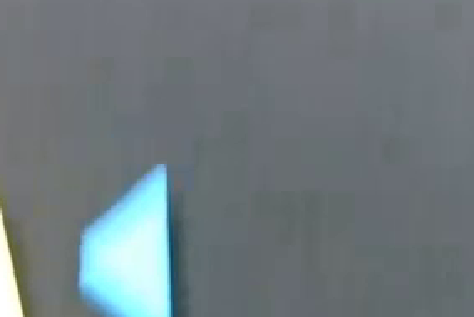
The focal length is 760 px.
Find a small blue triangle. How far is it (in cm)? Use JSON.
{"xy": [124, 250], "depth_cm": 20.9}
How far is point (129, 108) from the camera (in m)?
0.25
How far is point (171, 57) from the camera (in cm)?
26.3
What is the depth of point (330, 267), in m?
0.22
